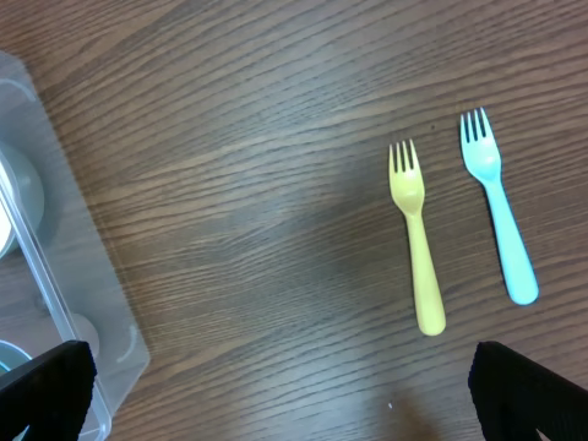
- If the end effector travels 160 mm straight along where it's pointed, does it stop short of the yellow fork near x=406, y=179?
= Yes.
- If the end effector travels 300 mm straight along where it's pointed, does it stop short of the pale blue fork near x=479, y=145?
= No.
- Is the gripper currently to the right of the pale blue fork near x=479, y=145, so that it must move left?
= No.
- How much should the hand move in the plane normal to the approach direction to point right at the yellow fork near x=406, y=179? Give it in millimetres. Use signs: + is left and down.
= (-100, 29)
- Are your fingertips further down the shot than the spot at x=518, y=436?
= No.
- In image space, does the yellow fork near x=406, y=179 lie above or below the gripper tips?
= Above.
